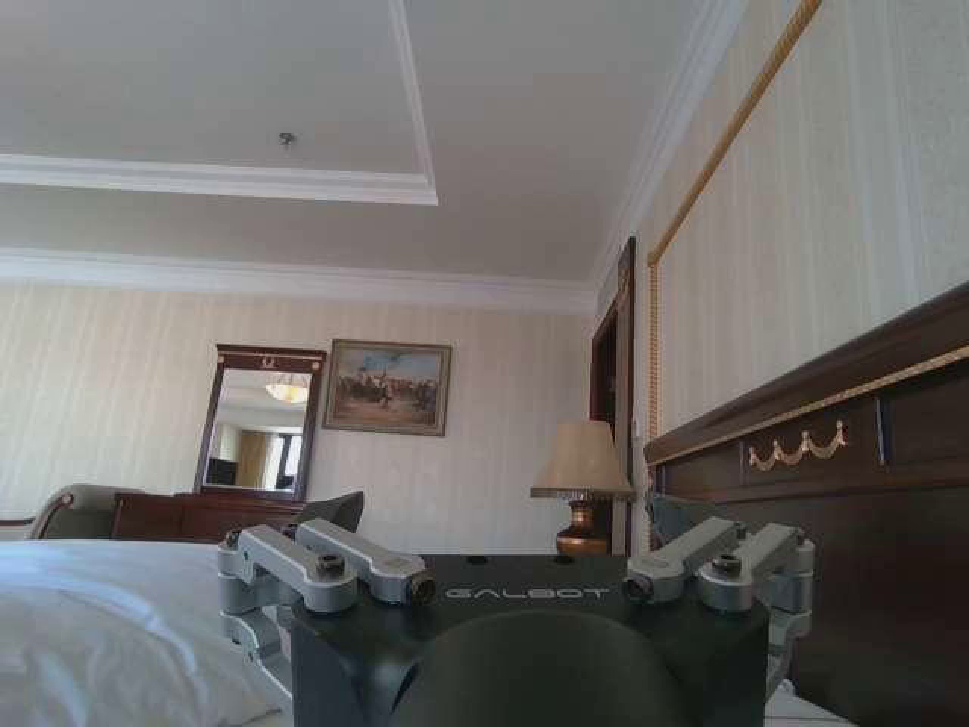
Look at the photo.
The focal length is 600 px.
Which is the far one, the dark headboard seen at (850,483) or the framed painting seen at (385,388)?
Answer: The framed painting.
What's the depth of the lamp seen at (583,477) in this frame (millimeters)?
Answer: About 2329 mm.
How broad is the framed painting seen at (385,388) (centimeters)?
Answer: About 78.7 cm.
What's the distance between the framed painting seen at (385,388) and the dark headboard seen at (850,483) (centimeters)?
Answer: About 321.7 cm.
